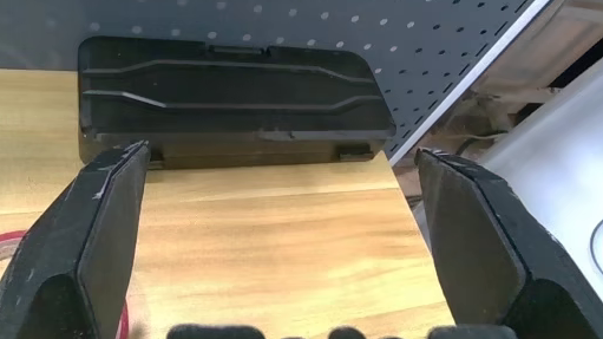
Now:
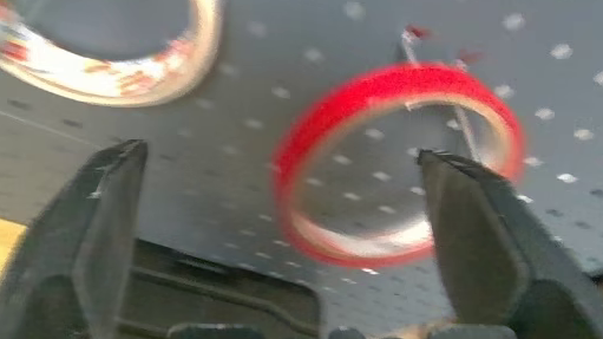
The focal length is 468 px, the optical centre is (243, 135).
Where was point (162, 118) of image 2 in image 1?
out of view
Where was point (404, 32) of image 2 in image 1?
out of view
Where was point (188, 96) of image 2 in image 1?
out of view
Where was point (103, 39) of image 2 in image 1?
out of view
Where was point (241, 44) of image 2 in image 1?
out of view
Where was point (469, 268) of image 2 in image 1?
on the gripper
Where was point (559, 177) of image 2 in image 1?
out of view
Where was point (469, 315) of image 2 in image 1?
on the gripper
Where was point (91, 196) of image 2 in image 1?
on the gripper
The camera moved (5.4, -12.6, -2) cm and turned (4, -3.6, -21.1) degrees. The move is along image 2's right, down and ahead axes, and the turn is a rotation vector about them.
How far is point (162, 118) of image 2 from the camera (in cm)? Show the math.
Same point in image 1: out of view, so can't triangulate
Depth by eye ≈ 22.8 cm
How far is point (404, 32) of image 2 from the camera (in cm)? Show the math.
Same point in image 1: out of view, so can't triangulate
Depth by eye ≈ 17.6 cm
